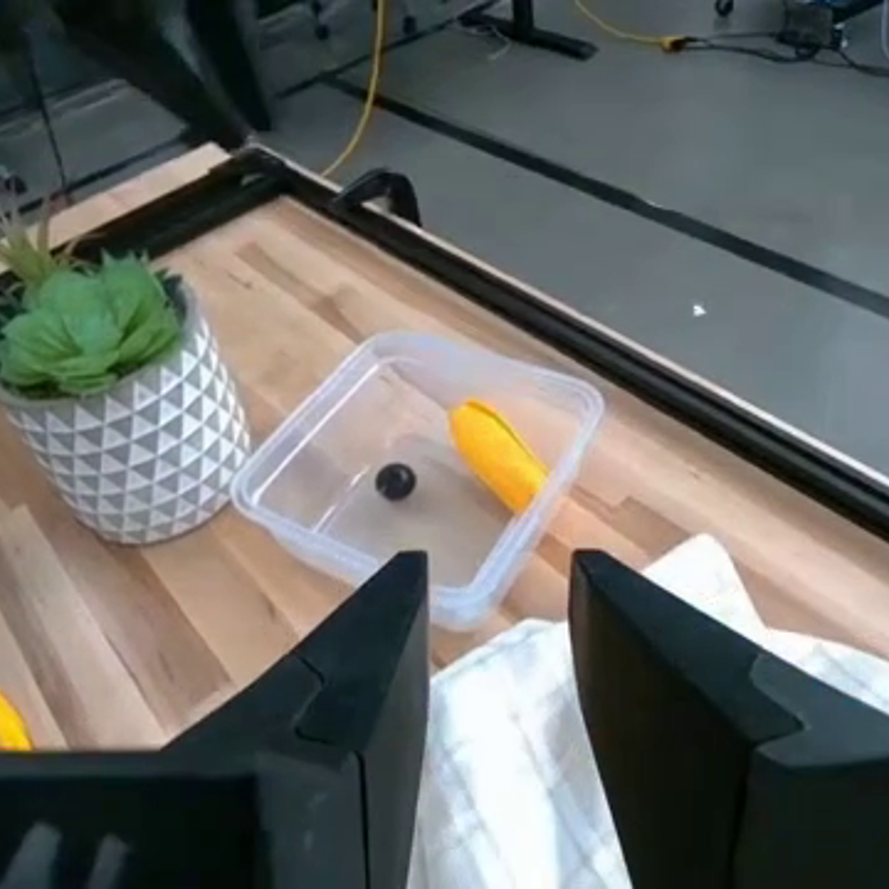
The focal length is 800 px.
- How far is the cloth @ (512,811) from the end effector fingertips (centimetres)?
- 26.9 cm
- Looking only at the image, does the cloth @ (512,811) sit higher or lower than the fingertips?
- lower
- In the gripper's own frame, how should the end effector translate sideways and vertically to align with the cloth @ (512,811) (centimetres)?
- right: 2.3 cm, then down: 21.0 cm
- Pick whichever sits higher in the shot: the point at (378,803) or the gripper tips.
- the gripper tips
